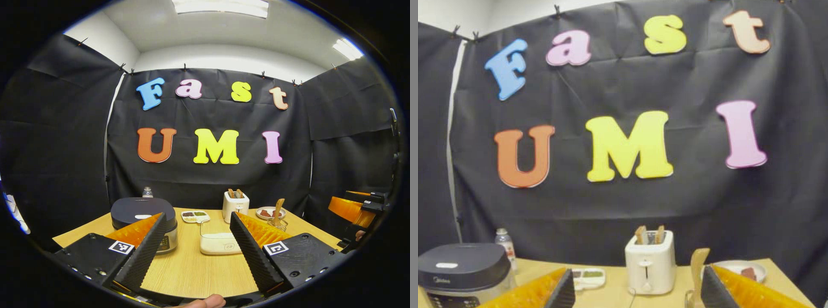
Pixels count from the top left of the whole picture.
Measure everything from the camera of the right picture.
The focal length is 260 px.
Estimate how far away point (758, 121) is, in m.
0.946
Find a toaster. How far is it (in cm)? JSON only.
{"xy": [649, 263], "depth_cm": 66.6}
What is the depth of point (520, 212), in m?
1.099
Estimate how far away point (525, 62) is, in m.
1.185
